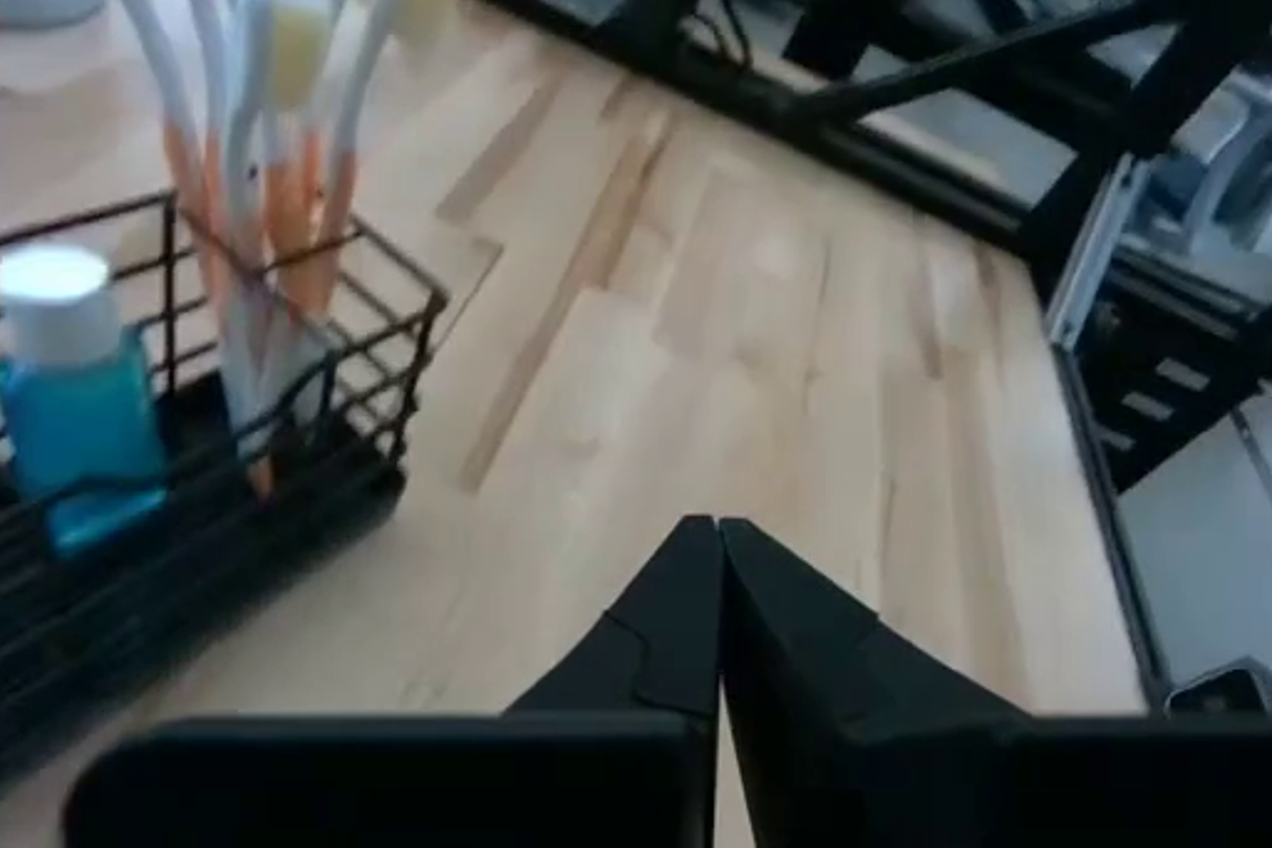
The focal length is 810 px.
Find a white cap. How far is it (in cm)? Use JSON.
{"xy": [53, 276], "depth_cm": 18.8}
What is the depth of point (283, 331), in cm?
22.9
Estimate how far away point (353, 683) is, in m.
0.246
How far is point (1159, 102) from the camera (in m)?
0.553
